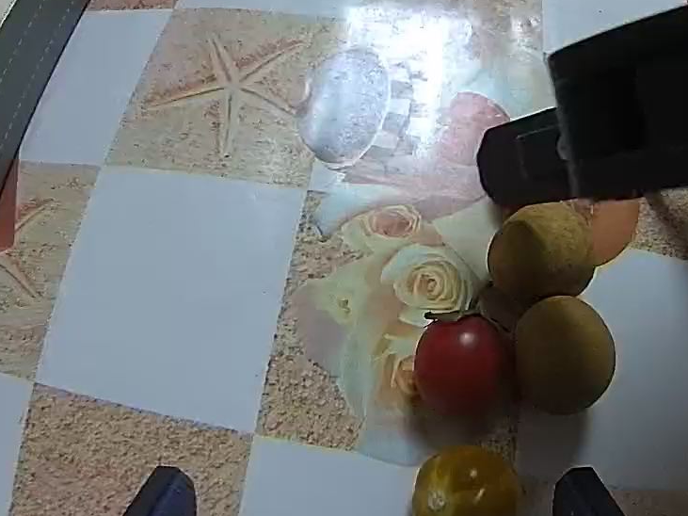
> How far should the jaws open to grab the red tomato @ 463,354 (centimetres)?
2.1 centimetres.
